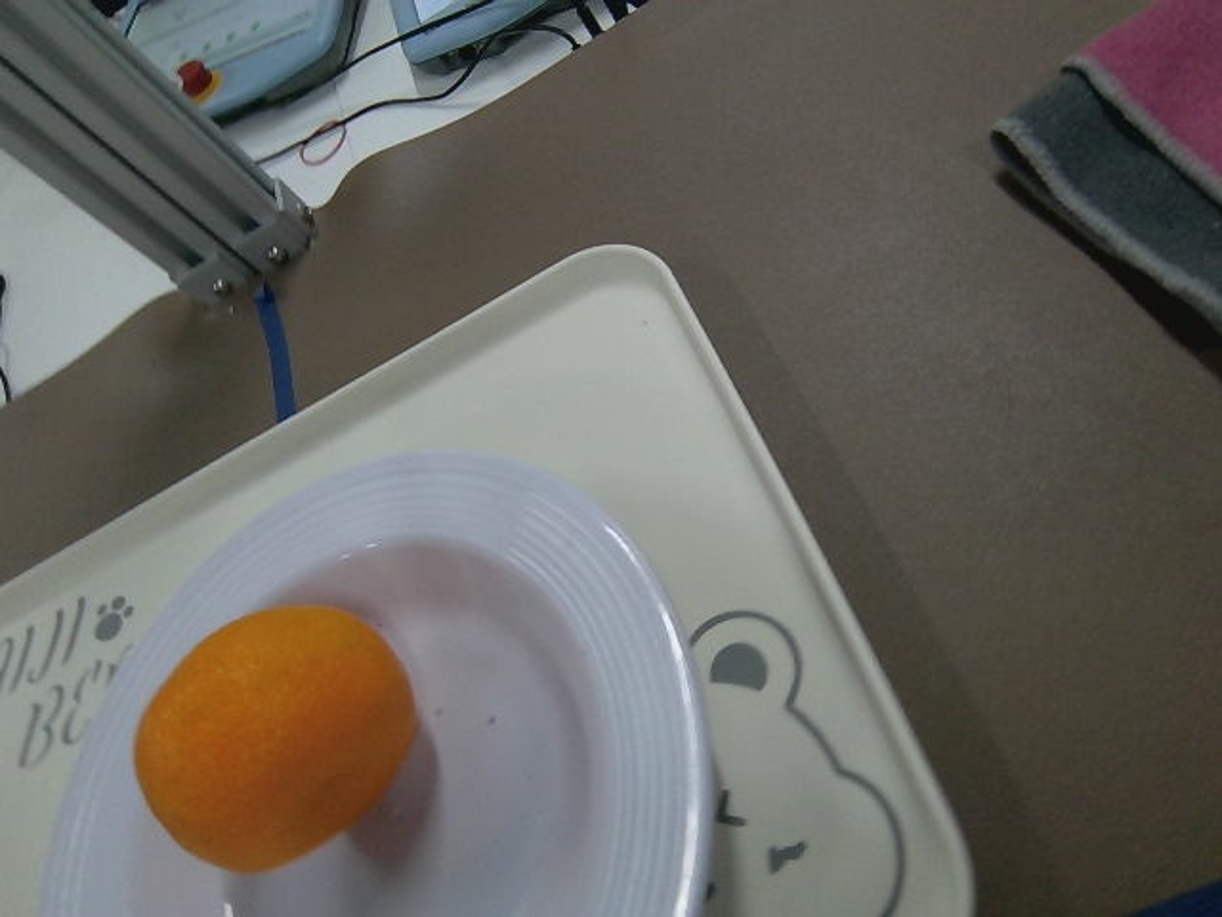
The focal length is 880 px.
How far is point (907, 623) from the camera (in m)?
0.24
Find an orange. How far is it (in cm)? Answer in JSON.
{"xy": [277, 730], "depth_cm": 22.5}
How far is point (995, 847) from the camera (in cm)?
21.4
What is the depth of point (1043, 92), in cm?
28.5
